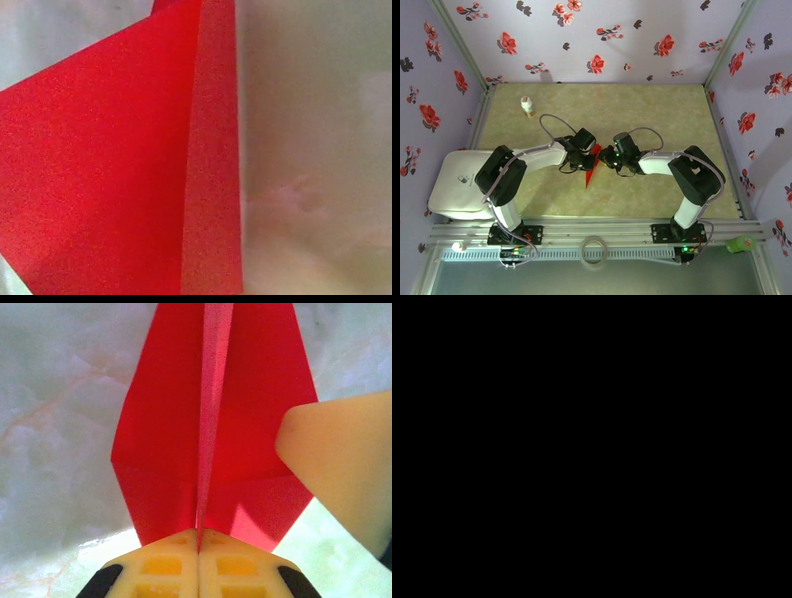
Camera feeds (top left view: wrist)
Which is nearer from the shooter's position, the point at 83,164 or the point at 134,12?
the point at 83,164

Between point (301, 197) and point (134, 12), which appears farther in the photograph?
point (134, 12)

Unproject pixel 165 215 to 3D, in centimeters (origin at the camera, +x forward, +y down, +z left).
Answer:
(10.4, 1.7, 0.8)

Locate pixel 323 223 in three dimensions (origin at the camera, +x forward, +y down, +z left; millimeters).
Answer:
(101, 19, -32)

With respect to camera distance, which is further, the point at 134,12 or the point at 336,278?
the point at 134,12

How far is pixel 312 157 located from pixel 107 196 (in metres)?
0.051

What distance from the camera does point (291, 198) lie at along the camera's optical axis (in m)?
0.107

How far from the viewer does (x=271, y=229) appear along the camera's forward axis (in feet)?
0.375

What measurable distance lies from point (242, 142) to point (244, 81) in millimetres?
17

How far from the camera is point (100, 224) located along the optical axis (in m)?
0.101

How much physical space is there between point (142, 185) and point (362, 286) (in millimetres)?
58

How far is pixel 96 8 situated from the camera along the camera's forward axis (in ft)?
0.516

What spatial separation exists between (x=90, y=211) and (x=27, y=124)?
2.6cm

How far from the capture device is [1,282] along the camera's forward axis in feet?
1.272

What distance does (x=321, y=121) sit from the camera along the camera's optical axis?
96 mm

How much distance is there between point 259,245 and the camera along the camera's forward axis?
0.390 feet

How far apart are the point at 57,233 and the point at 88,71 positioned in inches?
1.58

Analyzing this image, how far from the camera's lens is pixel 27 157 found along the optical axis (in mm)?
97

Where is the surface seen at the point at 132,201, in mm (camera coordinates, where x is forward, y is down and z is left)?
(102, 13, 16)

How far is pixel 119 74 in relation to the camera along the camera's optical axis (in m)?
0.099

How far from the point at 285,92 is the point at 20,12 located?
170mm
